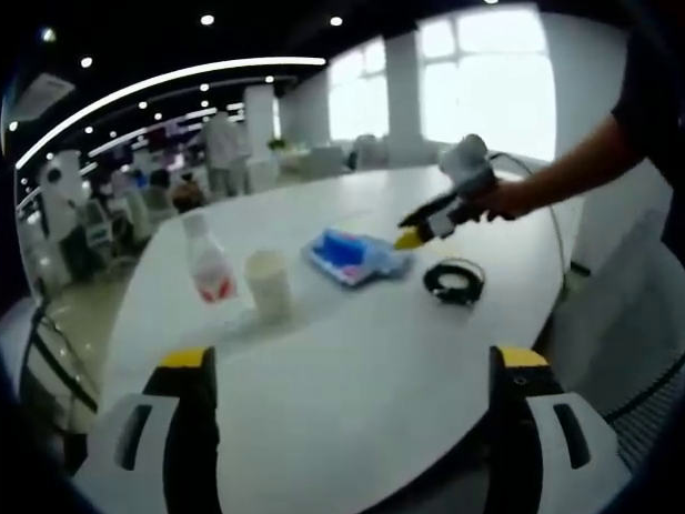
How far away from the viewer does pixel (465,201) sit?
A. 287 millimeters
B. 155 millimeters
A.
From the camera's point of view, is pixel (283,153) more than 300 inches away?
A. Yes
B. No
B.
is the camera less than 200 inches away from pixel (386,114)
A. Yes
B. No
A.
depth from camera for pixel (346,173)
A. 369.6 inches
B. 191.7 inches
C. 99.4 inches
C.
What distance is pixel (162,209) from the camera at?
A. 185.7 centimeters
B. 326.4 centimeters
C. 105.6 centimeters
A.
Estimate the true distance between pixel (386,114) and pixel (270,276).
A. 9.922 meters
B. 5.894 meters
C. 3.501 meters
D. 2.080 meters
C.
